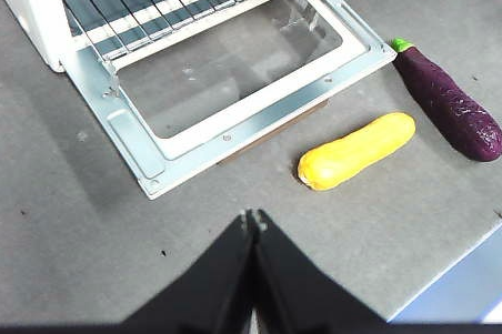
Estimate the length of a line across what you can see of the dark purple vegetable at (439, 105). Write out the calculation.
Actual size ~ 4.0 cm
Endpoints: (429, 116), (458, 87)
Size in pixels = sqrt((458 - 429)**2 + (116 - 87)**2) = 41 px
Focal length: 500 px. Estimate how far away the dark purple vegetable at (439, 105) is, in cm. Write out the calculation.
Distance from the camera = focal length * actual size / size in pixels = 500 * 4.0 / 41 = 48.8 cm
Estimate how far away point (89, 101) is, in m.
0.442
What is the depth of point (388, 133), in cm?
47.5
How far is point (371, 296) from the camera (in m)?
0.432
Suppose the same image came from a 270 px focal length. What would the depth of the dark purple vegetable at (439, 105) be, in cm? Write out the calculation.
Distance from the camera = focal length * actual size / size in pixels = 270 * 4.0 / 41 = 26.3 cm
